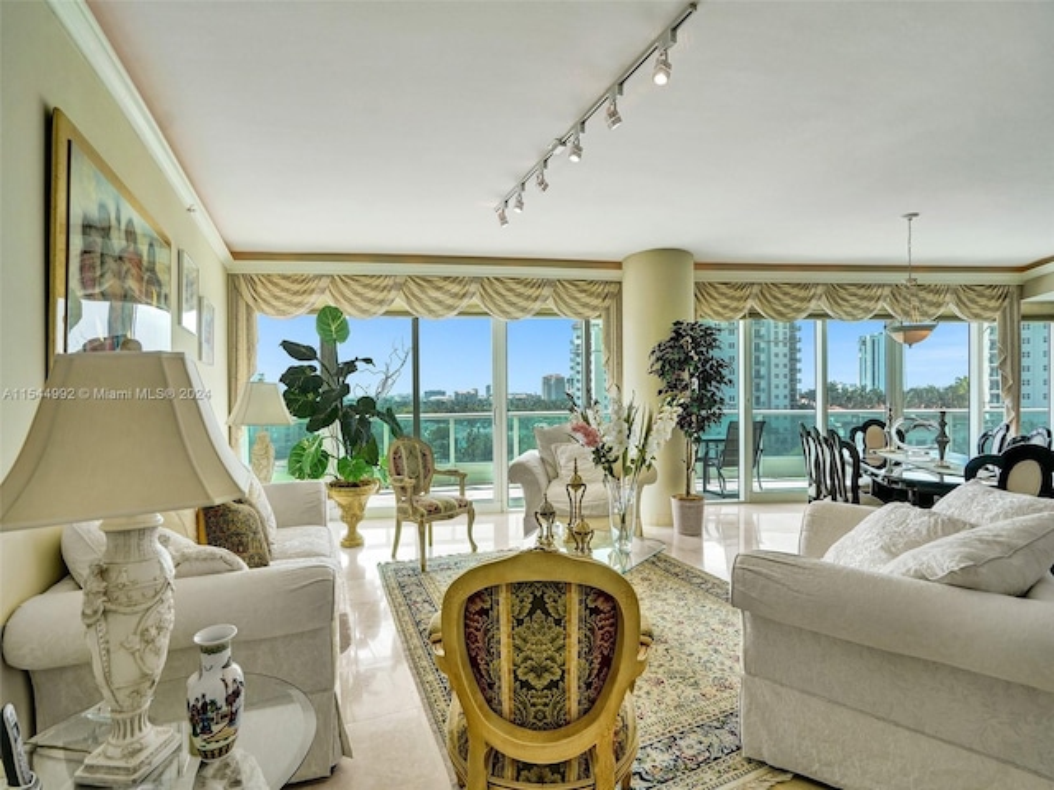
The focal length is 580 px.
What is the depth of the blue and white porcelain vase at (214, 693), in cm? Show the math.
Edges: (214, 625), (214, 761)
Real size ≈ 27.3 cm
Size in the image = 761 - 625 = 136 px
Depth = focal length × real size / size in the image = 580 × 27.3 / 136 = 116.4 cm
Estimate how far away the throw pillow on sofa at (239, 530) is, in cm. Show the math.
Edges: (202, 538), (267, 538)
Real size ≈ 26.7 cm
Size in the image = 267 - 202 = 65 px
Depth = focal length × real size / size in the image = 580 × 26.7 / 65 = 238.2 cm
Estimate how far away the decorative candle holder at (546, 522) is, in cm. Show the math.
Edges: (545, 494), (545, 549)
Real size ≈ 22.9 cm
Size in the image = 549 - 494 = 55 px
Depth = focal length × real size / size in the image = 580 × 22.9 / 55 = 241.5 cm
